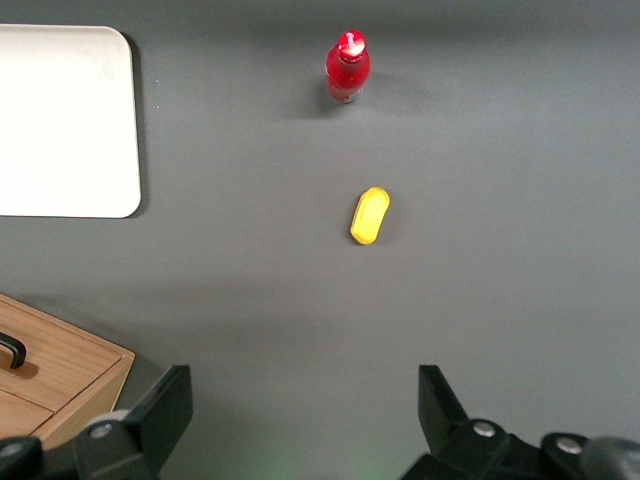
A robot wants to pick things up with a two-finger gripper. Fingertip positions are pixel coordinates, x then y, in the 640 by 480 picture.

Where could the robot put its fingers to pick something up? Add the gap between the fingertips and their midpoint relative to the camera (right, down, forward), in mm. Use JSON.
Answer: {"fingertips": [[348, 207], [385, 220]], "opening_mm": 57, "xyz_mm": [63, -39, 569]}

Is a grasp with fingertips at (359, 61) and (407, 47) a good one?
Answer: No

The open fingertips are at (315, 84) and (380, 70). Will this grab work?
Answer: No

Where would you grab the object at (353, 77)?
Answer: [[322, 69], [376, 49]]

